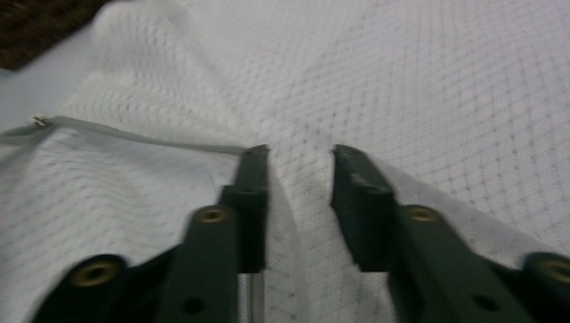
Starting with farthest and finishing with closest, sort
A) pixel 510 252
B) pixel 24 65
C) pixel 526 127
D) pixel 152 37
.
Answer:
pixel 24 65 > pixel 152 37 > pixel 526 127 > pixel 510 252

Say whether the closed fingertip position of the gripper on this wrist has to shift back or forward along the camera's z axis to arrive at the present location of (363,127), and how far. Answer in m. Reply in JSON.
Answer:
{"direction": "forward", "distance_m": 0.024}

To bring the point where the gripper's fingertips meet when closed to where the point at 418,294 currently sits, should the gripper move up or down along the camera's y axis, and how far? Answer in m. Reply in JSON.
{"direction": "down", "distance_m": 0.020}

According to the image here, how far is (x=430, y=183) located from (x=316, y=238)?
5.2 centimetres

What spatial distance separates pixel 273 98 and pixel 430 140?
0.079 m

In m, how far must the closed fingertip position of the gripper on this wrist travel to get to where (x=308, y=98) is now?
0.055

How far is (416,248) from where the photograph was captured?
0.061m

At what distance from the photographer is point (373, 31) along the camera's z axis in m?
0.169

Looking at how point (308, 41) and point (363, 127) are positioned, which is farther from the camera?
point (308, 41)

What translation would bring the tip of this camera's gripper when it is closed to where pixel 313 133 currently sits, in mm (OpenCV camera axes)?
(5, -19, 27)

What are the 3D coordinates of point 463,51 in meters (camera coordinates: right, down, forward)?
(0.092, -0.056, 0.150)

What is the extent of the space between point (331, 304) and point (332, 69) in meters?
0.119

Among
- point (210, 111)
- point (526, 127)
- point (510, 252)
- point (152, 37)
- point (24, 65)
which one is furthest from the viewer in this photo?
point (24, 65)

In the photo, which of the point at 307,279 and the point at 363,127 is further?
the point at 363,127

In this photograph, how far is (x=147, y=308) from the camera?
0.052 m

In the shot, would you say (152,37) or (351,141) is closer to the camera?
(351,141)

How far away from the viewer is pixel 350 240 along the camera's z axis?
0.084 m

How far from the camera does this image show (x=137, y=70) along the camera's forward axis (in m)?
0.181

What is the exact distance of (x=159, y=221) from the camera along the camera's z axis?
116mm

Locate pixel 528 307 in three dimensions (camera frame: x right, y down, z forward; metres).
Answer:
(0.049, 0.029, 0.058)

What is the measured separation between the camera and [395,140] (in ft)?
0.427

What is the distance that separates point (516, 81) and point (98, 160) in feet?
0.687

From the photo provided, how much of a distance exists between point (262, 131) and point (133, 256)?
2.99 inches

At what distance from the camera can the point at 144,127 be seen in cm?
16.1

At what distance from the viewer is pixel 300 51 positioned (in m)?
0.172

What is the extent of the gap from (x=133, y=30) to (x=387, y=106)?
0.159 metres

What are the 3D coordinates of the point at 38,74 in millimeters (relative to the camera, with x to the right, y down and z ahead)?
(-178, -62, 209)
